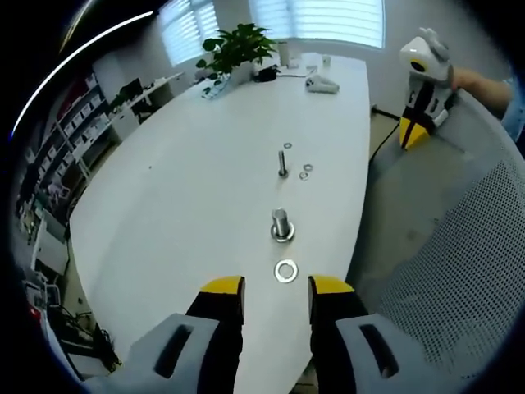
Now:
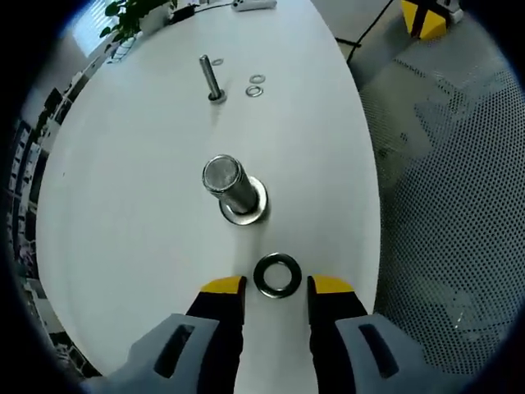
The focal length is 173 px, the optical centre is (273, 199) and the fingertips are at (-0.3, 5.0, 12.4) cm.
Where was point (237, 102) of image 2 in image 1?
[293, 180]
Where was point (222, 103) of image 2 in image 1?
[285, 178]
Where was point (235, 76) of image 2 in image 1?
[296, 161]
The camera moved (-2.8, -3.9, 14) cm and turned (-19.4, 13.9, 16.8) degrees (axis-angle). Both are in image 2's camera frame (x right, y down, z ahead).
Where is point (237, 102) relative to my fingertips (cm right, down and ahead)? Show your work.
Same point in image 1: (293, 180)
Lens distortion: too large to triangulate
Estimated depth ≈ 16.5 cm
Right of the camera ≈ -3.9 cm
Down from the camera ≈ -10.6 cm
Offset = (right, down, depth) - fingertips = (-3.9, -10.6, 16.5) - (-0.3, 5.0, 12.4) = (-3.6, -15.6, 4.1) cm
Would closing now pinch that exact spot? no
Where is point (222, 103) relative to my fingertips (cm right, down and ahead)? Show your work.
Same point in image 1: (285, 178)
Lens distortion: too large to triangulate
Estimated depth ≈ 16.5 cm
Right of the camera ≈ -5.6 cm
Down from the camera ≈ -10.6 cm
Offset = (right, down, depth) - fingertips = (-5.6, -10.6, 16.5) - (-0.3, 5.0, 12.4) = (-5.3, -15.6, 4.1) cm
Would closing now pinch that exact spot? no
